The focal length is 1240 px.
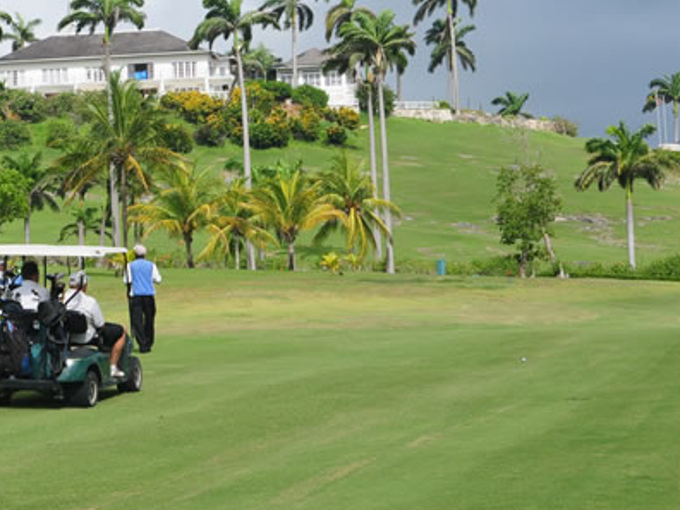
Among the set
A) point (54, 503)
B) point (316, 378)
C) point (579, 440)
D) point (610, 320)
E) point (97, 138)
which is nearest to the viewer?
point (54, 503)

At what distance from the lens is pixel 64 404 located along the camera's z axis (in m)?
16.5

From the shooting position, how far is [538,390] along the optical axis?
1769 centimetres

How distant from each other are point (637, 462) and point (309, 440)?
3492 mm

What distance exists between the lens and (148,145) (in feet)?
212

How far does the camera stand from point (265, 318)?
39.9 meters

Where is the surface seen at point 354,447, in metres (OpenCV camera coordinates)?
(0.14, 1.94, 12.74)

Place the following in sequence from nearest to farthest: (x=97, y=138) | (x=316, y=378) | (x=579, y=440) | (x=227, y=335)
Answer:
(x=579, y=440) → (x=316, y=378) → (x=227, y=335) → (x=97, y=138)

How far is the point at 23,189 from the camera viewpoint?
7516cm

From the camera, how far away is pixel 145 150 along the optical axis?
210 ft

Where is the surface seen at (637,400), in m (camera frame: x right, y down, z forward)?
(3.71, 1.81, 16.06)

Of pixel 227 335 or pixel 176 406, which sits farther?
pixel 227 335

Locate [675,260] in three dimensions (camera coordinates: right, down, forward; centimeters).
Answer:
(2021, 26, 7722)

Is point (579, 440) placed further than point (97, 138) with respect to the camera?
No

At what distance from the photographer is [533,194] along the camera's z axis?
226ft

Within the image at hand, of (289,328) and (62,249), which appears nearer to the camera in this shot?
(62,249)

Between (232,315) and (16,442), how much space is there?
28.3 meters

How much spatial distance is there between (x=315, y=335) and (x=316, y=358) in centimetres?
726

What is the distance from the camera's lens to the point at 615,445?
1241 cm

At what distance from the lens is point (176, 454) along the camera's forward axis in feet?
40.8

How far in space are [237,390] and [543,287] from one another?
149ft

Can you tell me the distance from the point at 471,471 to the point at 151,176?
57.8 m

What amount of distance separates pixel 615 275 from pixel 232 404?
6301 cm
